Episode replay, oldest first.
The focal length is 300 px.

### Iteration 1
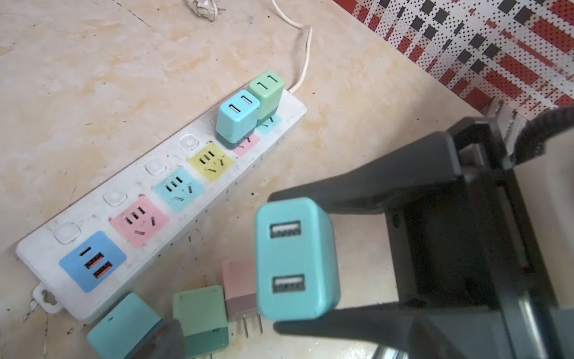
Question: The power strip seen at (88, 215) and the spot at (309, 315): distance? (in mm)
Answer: 229

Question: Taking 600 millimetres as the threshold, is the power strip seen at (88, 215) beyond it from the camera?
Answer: no

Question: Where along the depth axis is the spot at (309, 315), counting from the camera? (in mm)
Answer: 106


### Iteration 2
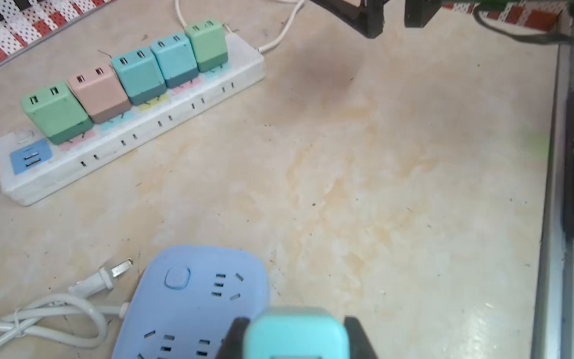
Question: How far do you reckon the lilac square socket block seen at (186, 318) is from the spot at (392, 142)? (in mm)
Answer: 257

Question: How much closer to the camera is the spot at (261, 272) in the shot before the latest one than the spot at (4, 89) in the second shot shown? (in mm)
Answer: 306

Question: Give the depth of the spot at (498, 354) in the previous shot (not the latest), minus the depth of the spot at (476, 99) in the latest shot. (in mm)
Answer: -263

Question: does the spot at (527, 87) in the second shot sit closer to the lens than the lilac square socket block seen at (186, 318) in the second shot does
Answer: no

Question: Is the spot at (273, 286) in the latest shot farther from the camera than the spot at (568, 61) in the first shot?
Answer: no

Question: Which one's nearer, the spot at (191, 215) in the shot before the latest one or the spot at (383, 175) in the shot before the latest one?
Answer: spot at (383, 175) in the shot before the latest one

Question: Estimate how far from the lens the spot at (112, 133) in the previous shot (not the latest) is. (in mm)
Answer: 330

